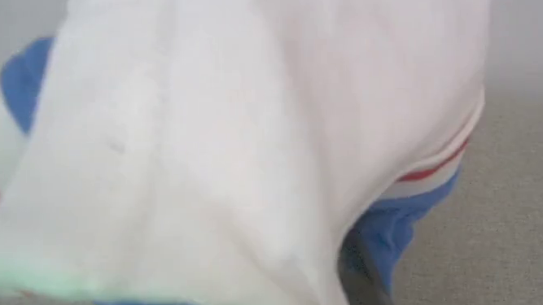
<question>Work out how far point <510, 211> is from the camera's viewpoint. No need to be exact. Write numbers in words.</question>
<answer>two hundred forty-five millimetres</answer>
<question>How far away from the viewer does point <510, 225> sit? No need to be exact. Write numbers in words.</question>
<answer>two hundred thirty-nine millimetres</answer>
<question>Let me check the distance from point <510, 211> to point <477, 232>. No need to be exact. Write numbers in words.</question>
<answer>thirty-one millimetres</answer>
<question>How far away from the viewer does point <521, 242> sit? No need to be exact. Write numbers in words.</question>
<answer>two hundred thirty-two millimetres</answer>
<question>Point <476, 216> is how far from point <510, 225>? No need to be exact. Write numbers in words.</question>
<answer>twenty-four millimetres</answer>
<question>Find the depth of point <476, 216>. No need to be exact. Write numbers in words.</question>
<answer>two hundred forty-three millimetres</answer>
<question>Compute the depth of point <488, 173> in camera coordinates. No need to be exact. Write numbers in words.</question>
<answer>two hundred sixty-one millimetres</answer>
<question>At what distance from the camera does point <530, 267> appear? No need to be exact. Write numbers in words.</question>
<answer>two hundred twenty-three millimetres</answer>
